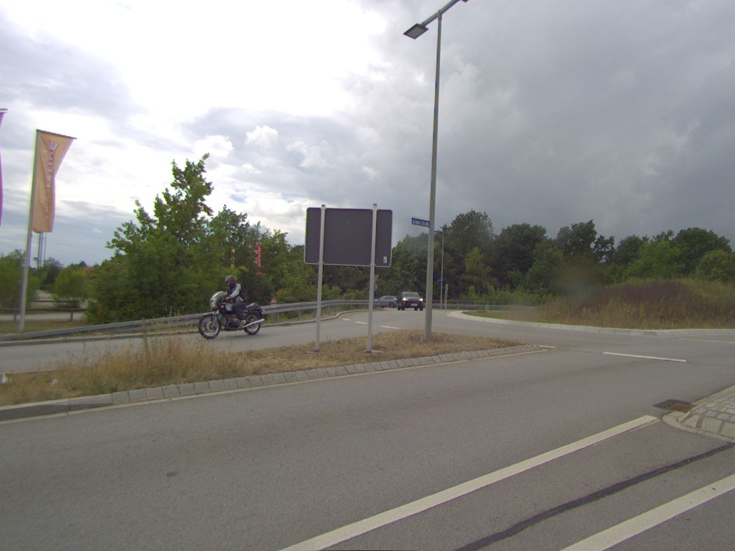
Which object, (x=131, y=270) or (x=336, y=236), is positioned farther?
(x=131, y=270)

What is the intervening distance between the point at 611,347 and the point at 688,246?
75262 mm

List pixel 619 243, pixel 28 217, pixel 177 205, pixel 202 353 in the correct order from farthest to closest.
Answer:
pixel 619 243
pixel 177 205
pixel 28 217
pixel 202 353

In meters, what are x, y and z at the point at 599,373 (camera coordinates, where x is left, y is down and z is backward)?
(-3.73, 1.52, -7.27)

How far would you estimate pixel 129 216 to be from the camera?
88.8 ft

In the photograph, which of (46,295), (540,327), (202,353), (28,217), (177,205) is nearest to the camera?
(202,353)

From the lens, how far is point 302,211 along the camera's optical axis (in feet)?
29.7

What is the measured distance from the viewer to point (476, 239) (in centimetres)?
7409

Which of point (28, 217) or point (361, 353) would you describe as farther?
point (28, 217)

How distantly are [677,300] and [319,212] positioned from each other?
80.0 ft

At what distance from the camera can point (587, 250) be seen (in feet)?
236

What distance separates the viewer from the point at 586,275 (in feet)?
204

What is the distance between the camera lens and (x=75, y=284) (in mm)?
34699

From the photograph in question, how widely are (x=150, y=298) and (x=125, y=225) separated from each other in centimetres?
605

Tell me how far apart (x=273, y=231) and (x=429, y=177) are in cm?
5581

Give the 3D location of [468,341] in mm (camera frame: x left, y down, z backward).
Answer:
(-2191, 1389, -9814)

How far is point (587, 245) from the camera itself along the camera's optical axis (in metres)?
73.9

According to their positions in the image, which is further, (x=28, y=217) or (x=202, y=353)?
(x=28, y=217)

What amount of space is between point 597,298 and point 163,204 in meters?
25.9

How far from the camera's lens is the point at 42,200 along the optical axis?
59.2ft

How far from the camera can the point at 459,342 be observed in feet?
31.9

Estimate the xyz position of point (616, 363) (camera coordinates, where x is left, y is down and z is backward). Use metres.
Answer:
(-4.61, 1.56, -8.37)

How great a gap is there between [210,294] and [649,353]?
91.7 ft
